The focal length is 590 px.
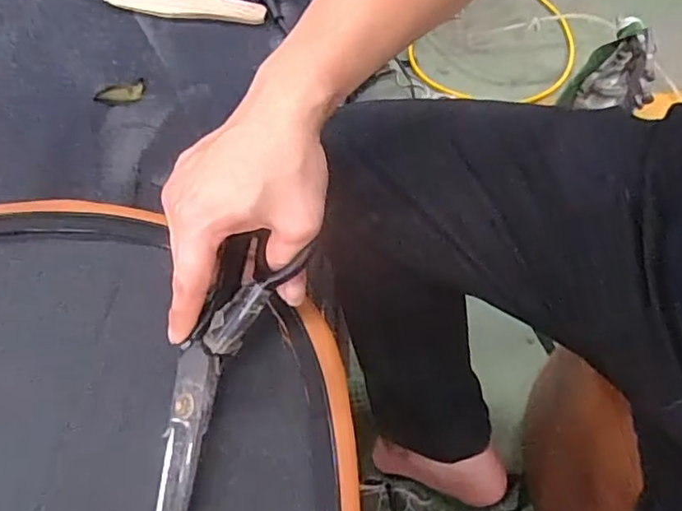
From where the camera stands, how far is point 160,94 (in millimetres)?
674

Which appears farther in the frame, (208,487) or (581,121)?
(581,121)

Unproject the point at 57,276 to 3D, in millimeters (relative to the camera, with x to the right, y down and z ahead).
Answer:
(-207, 12, 432)

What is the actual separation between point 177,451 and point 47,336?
0.14 m

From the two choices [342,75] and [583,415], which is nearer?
[342,75]

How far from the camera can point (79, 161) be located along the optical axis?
65.3 centimetres

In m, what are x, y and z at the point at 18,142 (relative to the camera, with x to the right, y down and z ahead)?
(-0.371, -0.133, 0.656)

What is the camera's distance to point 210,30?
0.70 meters

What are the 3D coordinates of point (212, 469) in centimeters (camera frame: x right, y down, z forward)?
(-8.3, 13.3, 39.7)

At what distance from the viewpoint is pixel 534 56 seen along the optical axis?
44.56 inches

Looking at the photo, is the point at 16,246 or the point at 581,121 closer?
the point at 16,246

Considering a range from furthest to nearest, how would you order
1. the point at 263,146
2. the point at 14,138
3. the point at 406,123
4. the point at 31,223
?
the point at 14,138 → the point at 406,123 → the point at 31,223 → the point at 263,146

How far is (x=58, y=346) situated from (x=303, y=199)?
0.22m

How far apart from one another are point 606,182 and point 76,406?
405 millimetres

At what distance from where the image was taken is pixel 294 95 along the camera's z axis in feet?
1.08

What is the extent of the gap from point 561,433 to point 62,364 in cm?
47.9

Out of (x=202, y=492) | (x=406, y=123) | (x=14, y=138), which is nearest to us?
(x=202, y=492)

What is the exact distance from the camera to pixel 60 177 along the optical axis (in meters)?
0.65

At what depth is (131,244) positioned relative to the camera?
1.444 feet

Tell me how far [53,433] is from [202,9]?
0.52 metres

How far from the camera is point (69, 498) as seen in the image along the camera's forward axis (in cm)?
40.6

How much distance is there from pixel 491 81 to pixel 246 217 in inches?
35.58

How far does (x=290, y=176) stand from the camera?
0.34 meters
